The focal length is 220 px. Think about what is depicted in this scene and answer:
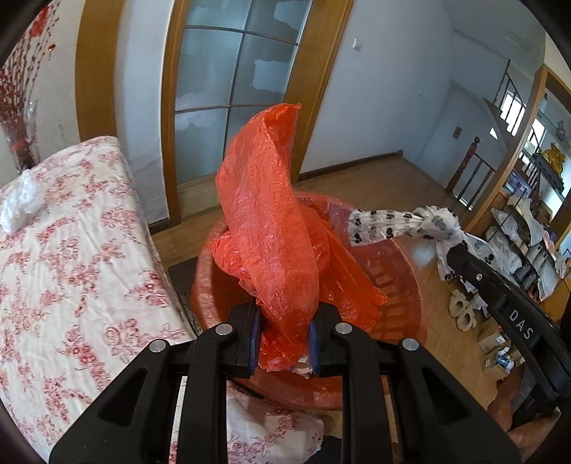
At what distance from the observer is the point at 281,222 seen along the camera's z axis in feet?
0.29

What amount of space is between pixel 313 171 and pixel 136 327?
1891 mm

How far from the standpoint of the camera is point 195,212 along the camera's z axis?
1.30 m

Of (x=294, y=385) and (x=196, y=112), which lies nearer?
(x=294, y=385)

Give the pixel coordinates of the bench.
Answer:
[71, 271]

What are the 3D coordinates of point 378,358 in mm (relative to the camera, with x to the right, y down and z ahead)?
(33, 45, 64)

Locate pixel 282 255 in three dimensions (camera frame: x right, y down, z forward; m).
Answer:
(-0.001, 0.009, 0.086)

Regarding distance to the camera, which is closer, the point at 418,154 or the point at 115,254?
the point at 115,254

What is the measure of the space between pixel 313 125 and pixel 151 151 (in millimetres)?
1093

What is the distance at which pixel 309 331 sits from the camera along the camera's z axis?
0.09 metres

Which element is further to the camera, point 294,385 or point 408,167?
point 408,167

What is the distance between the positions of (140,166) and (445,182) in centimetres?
488.9

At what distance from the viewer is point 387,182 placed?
237.6cm

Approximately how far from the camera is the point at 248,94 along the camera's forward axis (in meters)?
1.24

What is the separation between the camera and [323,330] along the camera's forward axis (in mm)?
79

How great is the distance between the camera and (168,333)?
0.461ft

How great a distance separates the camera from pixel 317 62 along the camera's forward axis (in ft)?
3.66

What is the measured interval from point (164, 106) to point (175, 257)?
2.425ft
